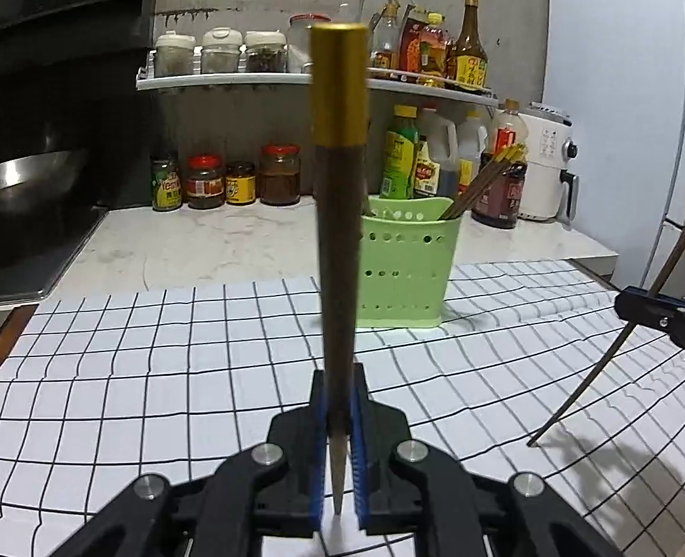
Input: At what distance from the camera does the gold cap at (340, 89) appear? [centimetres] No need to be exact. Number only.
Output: 5
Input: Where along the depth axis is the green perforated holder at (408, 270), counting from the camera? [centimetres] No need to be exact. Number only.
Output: 39
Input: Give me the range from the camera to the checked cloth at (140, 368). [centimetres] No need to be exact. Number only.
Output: 31
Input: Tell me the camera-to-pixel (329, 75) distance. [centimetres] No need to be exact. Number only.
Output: 5
